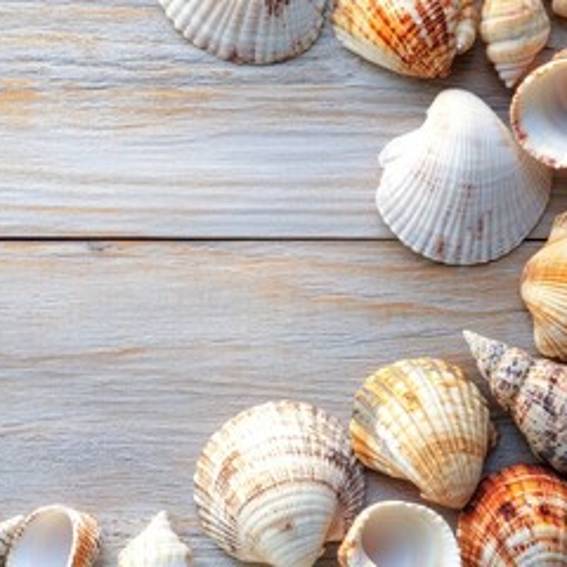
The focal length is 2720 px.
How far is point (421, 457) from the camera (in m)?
0.74
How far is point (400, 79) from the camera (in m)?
0.76
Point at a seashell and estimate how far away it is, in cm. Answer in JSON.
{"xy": [461, 185], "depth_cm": 74.9}
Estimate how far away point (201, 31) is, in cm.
76.0
